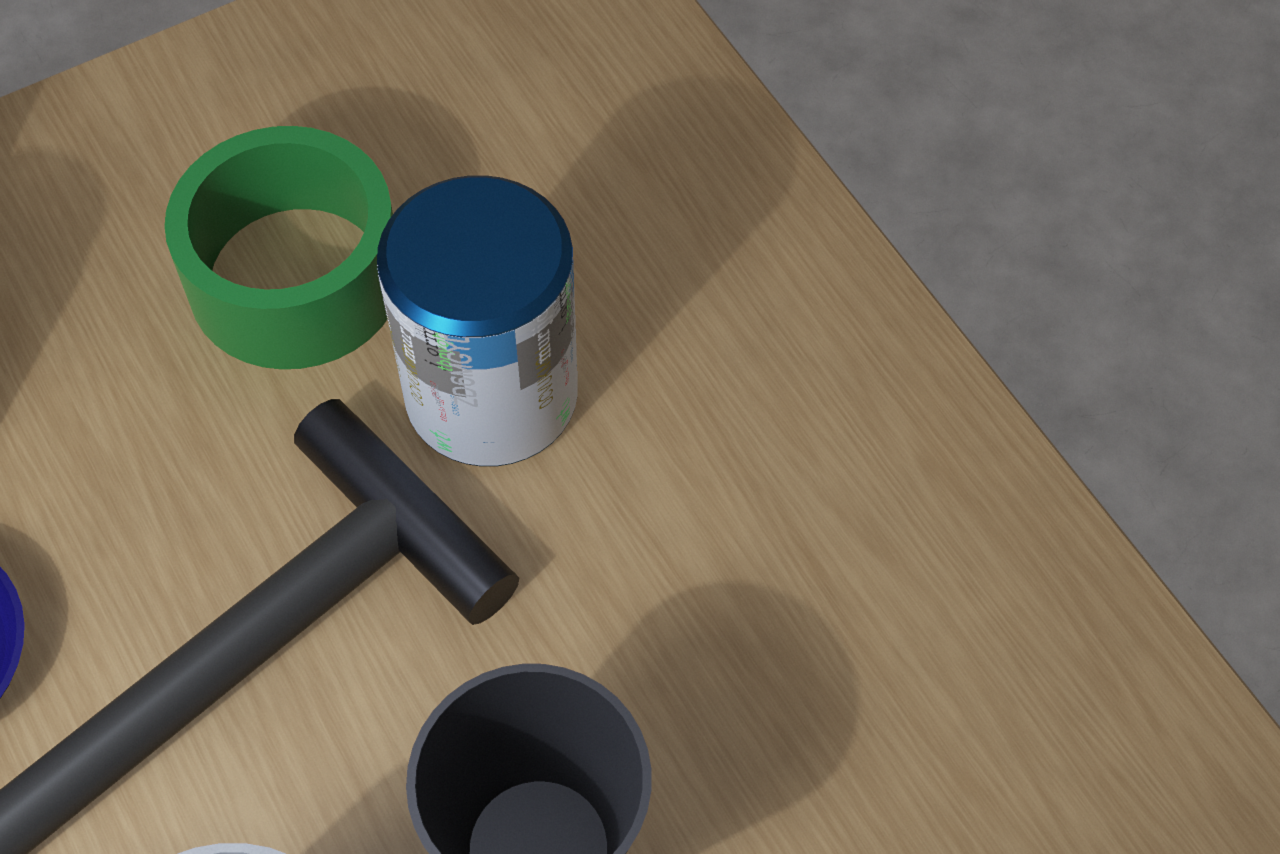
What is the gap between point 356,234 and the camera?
31.67 inches

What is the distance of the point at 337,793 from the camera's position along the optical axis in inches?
26.67

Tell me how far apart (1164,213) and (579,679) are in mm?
1293

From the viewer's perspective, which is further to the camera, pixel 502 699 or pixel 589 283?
pixel 589 283

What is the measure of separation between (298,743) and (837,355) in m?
0.28

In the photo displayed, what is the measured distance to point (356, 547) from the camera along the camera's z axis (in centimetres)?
70.1

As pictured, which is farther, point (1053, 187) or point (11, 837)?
point (1053, 187)

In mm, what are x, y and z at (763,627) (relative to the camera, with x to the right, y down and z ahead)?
(50, 80, 713)

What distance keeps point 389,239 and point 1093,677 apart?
32.4cm

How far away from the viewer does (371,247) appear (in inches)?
29.25

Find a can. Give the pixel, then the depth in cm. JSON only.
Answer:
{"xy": [482, 317], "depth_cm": 65.3}

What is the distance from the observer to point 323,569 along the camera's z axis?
69.6 cm

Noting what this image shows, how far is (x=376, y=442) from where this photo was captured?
726mm

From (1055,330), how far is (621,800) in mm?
1143

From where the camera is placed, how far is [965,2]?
188.0cm

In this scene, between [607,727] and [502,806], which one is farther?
[502,806]

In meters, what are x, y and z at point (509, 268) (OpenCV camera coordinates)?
(-0.049, -0.059, 0.664)

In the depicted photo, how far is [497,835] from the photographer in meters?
0.67
